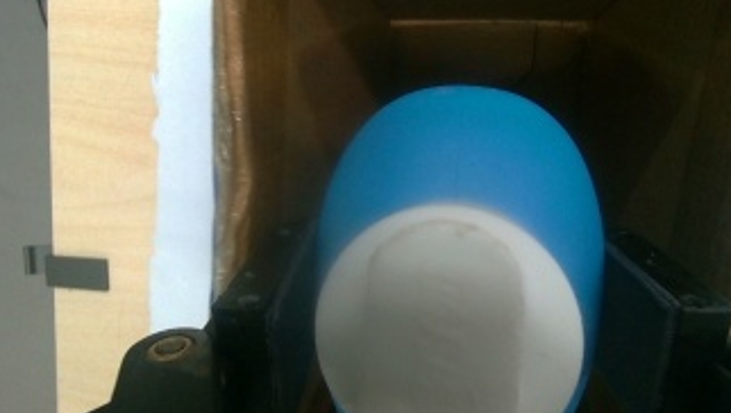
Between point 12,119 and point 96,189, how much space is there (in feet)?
3.488

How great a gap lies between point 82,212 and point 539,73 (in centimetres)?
27.4

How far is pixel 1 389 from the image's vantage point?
47.38 inches

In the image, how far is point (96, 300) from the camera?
1.033ft

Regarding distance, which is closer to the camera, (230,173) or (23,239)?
(230,173)

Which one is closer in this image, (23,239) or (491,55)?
(491,55)

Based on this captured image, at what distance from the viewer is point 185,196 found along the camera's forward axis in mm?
286

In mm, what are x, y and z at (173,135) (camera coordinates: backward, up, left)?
(-284, 40, 107)

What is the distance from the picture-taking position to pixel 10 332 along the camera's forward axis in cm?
118.7

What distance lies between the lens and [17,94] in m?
1.144

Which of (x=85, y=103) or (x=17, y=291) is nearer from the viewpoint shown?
(x=85, y=103)

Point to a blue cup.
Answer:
[464,162]

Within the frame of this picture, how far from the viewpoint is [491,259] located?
2.67 inches

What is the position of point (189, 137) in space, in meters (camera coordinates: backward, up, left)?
(-0.282, 0.038, 0.097)

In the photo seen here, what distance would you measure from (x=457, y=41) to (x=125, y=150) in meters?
0.200

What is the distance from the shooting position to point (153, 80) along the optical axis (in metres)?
0.289

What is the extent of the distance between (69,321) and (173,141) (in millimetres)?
141

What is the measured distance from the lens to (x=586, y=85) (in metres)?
0.220
